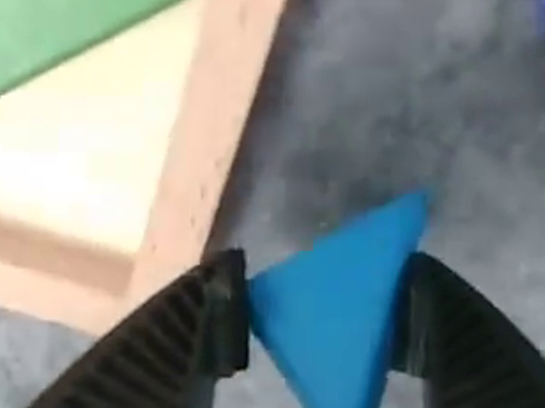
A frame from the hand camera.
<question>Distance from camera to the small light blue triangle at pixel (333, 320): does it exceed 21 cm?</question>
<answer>Nope</answer>
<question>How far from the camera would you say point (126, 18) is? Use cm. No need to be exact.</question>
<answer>Estimated at 10 cm.</answer>
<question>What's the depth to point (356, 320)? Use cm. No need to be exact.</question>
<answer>Approximately 12 cm.</answer>
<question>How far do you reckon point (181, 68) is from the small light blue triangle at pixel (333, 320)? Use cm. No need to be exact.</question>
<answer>Around 4 cm.</answer>
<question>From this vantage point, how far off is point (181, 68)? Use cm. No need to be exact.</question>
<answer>About 12 cm.</answer>
